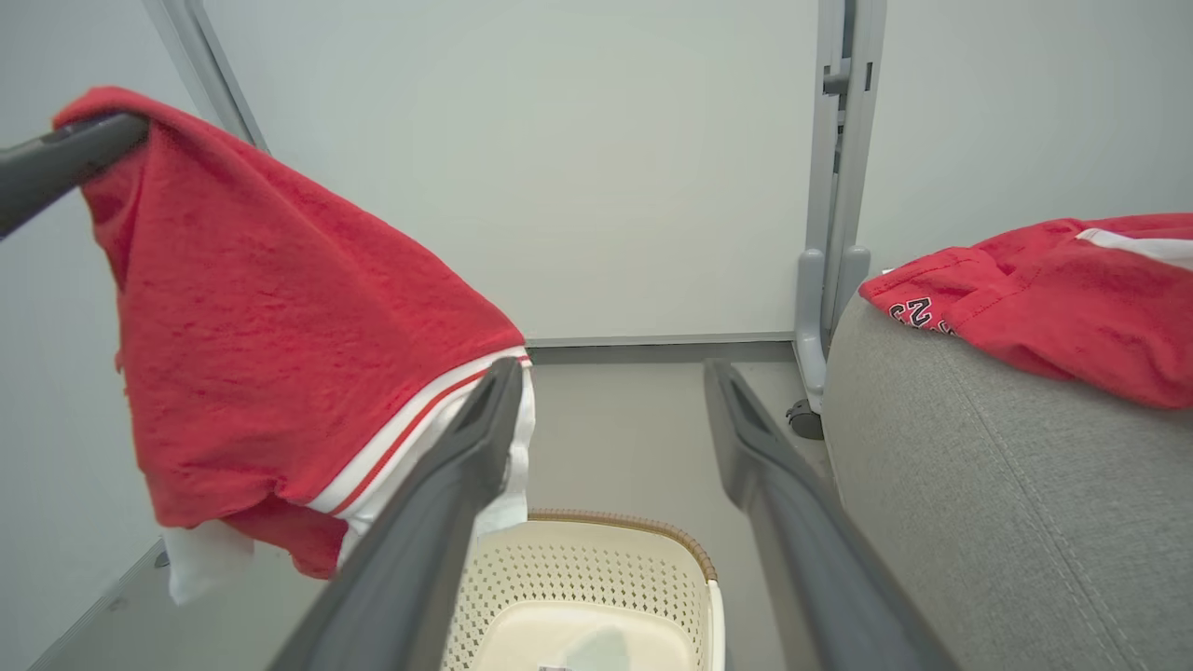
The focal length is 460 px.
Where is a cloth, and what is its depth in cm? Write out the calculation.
Location: (308, 336)
Edges: (132, 425), (330, 192)
Span in the image = √((330 − 132)² + (425 − 192)²) = 306 px
True span ≈ 10.7 cm
Distance = focal length × true span / span in the image = 460 × 10.7 / 306 = 16.1 cm
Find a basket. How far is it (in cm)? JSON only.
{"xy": [585, 583], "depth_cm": 52.1}
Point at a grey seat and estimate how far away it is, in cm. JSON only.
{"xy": [1017, 476], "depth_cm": 24.8}
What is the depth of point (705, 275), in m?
0.80
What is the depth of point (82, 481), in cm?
56.5
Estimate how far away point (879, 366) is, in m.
0.40
